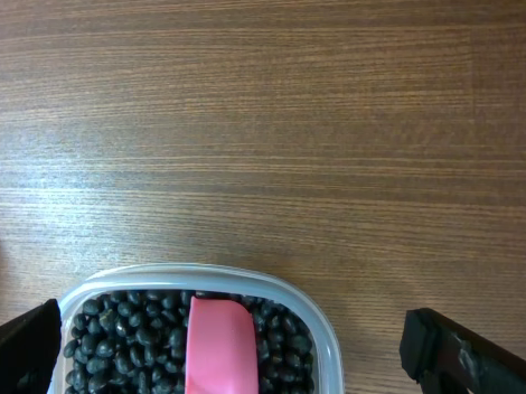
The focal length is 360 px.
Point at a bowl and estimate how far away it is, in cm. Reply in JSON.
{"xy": [197, 277], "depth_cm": 18.9}
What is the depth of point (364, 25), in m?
0.252
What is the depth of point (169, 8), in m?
0.286
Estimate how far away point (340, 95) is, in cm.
25.1
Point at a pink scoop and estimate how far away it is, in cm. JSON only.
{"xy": [222, 366], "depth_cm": 17.6}
